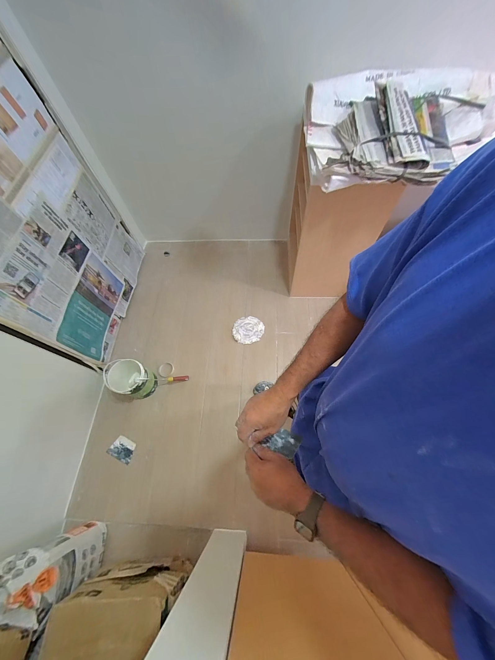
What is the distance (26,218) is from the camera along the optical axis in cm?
94.3

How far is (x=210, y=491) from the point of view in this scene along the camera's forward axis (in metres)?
1.131

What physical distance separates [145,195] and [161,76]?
87.7cm

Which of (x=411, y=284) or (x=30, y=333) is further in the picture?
(x=30, y=333)

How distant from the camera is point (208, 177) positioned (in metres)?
1.225

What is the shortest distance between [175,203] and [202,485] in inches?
60.44

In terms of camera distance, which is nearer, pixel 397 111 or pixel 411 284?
pixel 411 284

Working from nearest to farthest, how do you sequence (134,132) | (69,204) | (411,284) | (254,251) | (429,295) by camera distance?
(429,295) → (411,284) → (134,132) → (69,204) → (254,251)

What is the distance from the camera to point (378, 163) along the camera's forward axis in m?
0.781

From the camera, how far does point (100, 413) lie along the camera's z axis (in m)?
1.310

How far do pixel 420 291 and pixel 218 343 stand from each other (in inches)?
51.77

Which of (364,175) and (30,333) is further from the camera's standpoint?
(30,333)

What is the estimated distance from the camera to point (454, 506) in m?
0.168

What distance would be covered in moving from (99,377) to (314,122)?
1570mm

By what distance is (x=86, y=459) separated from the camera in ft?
3.993

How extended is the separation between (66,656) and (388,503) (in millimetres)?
1161

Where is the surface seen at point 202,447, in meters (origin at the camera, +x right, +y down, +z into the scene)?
(-0.227, 0.586, 1.201)

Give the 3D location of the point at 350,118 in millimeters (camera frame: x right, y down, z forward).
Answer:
(397, -816, 928)

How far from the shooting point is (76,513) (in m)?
1.119

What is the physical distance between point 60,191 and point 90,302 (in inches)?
20.49

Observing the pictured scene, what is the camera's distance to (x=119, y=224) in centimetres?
153.1

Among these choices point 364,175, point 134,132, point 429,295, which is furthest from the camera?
point 134,132

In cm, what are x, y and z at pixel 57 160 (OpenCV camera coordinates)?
(-83.6, -74.7, 106.0)
